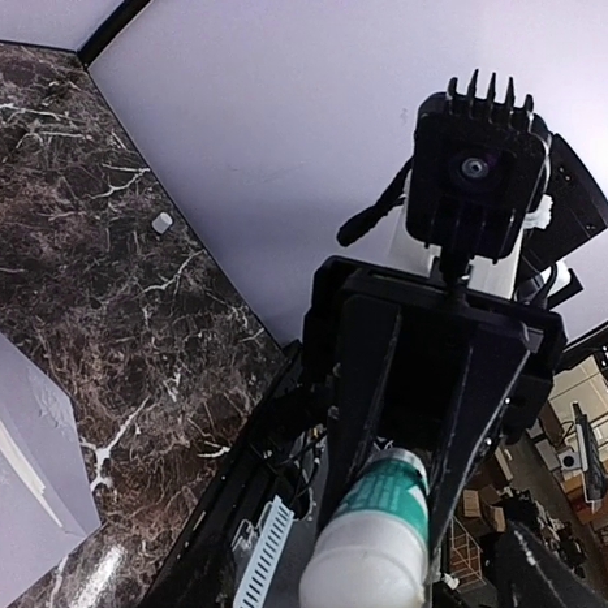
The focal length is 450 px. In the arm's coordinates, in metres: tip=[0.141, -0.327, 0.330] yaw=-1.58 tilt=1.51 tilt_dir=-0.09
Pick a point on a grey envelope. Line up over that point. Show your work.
Grey envelope: pixel (22, 501)
Going straight down, the gripper lands at: (367, 551)
Error right in the image ≈ -0.024 m
Error up in the image ≈ 0.102 m
Image right, in the arm's axes = (cos(yaw), sin(yaw)) = (cos(-1.58), sin(-1.58)) = (-0.009, -1.000)
Image up, in the arm's axes = (-sin(yaw), cos(yaw)) = (1.000, -0.009)
Move = error right · image right + error up · image up = -0.024 · (-0.009, -1.000) + 0.102 · (1.000, -0.009) = (0.102, 0.023) m
Goal = tip + move = (0.141, -0.327) + (0.102, 0.023) = (0.243, -0.304) m
Length of the move = √(0.102² + 0.023²) = 0.105 m
Already lined up (within 0.02 m)? 0.105 ≥ 0.02, so no
